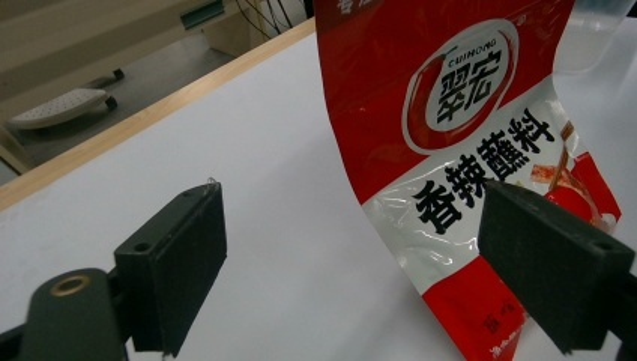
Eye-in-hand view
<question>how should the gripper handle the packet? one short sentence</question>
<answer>Grip it gently across its flat faces so the flexible film doesn't tear or burst.</answer>
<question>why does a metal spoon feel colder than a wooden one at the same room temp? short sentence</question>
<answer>Metal conducts heat away from your hand faster than wood does.</answer>
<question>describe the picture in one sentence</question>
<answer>A dark two-jaw gripper is over a white tabletop with a red and white glossy food packet printed with Chinese characters, and part of a room's floor is visible in the background.</answer>
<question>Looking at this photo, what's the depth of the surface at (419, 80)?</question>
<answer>~0.153m</answer>
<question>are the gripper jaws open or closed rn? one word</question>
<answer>Open</answer>
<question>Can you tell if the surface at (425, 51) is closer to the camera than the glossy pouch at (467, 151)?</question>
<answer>Yes</answer>
